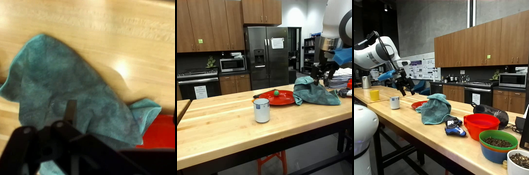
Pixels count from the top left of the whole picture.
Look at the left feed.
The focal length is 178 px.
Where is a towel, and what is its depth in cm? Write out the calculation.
Location: (64, 80)
Edge pixels: (11, 63), (136, 144)
Span in pixels = sqrt((136 - 11)^2 + (144 - 63)^2) = 149 px
Real span ≈ 27.6 cm
Distance = focal length * real span / span in pixels = 178 * 27.6 / 149 = 33.0 cm
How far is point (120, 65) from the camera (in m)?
0.315
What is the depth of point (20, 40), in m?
0.323
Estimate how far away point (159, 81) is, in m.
0.322
